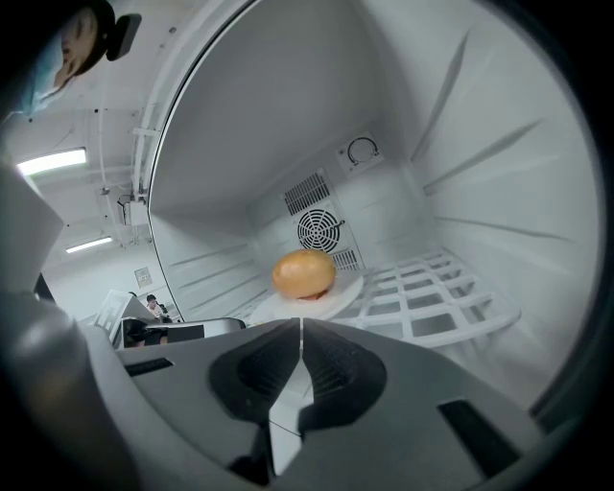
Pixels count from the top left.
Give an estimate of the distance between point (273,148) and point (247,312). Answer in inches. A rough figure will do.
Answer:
~11 in
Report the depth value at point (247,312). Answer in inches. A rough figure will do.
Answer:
It's about 10 in away.
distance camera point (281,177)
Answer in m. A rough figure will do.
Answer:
The depth is 0.27 m.
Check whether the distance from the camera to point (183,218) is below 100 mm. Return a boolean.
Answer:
False
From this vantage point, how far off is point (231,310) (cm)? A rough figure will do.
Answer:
Approximately 25 cm.
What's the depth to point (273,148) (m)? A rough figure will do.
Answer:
That's 0.18 m.
